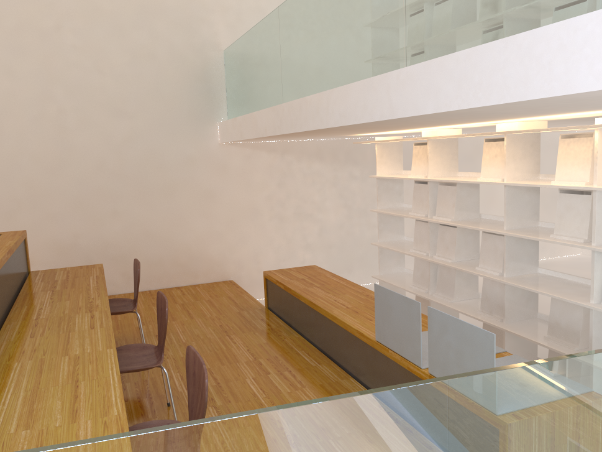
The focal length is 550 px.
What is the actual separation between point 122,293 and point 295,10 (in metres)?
3.51

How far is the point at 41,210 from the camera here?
550 centimetres

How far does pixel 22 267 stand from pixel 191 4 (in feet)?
11.0

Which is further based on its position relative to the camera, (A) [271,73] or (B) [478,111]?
(A) [271,73]

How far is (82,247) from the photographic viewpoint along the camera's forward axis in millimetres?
5683

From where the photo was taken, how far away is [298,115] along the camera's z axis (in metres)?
3.78

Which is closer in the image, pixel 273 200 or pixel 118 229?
pixel 118 229

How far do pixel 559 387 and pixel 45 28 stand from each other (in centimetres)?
547

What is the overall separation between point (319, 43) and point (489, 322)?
2.24m

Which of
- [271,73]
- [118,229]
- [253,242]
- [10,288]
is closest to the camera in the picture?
[10,288]

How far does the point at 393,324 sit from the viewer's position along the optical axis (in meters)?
2.91

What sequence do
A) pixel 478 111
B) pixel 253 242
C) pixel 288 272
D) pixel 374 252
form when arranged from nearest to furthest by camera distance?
1. pixel 478 111
2. pixel 288 272
3. pixel 253 242
4. pixel 374 252

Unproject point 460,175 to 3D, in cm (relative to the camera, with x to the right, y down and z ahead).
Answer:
(133, -42, 463)

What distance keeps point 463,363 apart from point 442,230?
7.41 feet

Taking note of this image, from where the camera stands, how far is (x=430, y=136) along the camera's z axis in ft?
14.7

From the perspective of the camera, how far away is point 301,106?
3.71m

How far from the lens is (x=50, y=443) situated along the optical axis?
160 centimetres

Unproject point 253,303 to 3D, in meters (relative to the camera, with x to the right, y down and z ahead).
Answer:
(-0.45, 0.74, 5.25)

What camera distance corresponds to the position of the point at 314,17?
3.66 m

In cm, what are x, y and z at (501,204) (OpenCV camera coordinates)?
(274, -30, 757)

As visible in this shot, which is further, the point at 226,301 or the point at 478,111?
the point at 226,301

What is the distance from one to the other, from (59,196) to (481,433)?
16.5ft

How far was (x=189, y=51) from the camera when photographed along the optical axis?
5856mm
